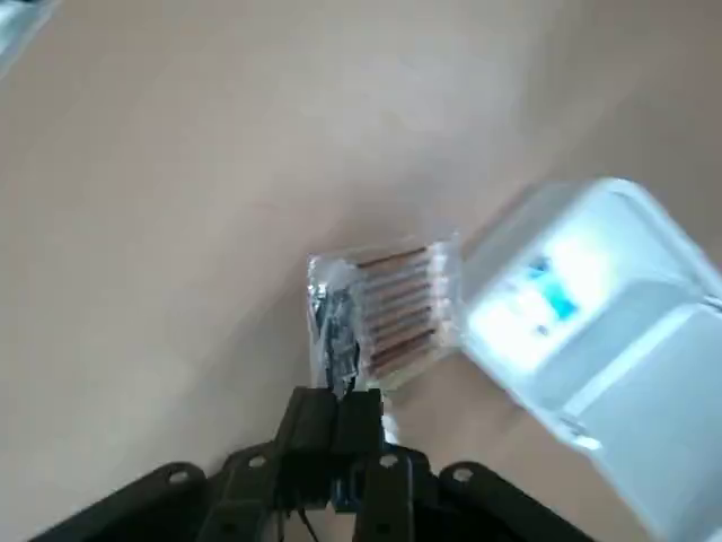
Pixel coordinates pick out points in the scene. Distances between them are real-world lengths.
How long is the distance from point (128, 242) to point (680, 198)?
49.5 cm

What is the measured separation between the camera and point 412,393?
0.421 metres

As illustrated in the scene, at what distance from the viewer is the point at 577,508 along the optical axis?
0.449 meters

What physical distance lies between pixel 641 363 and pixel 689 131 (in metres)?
0.209

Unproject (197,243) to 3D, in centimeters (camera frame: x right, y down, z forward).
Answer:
(-14.9, -2.9, 39.0)

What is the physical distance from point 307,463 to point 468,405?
1.132 feet

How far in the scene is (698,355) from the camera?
0.291 meters

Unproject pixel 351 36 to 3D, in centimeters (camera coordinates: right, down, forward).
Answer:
(-1.1, -19.5, 35.4)

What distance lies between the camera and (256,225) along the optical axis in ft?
1.270

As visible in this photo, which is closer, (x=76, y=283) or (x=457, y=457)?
(x=76, y=283)

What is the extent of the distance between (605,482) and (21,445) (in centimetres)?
59.0

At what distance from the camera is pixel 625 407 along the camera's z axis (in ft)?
1.009

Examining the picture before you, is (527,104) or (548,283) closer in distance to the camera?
(527,104)

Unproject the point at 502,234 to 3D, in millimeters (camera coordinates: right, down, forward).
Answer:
(120, -36, 379)

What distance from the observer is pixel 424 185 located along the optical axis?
381mm

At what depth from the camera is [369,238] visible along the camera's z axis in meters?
0.390

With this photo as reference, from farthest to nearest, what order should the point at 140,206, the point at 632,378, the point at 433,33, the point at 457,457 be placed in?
the point at 457,457 → the point at 140,206 → the point at 433,33 → the point at 632,378

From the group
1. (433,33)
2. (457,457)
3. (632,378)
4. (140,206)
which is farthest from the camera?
(457,457)

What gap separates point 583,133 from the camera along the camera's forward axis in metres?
0.372

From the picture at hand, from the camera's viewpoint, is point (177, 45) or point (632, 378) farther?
point (177, 45)

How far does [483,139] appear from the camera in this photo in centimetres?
37.3

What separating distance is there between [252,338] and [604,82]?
38.1 cm

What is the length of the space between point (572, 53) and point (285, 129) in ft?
0.810
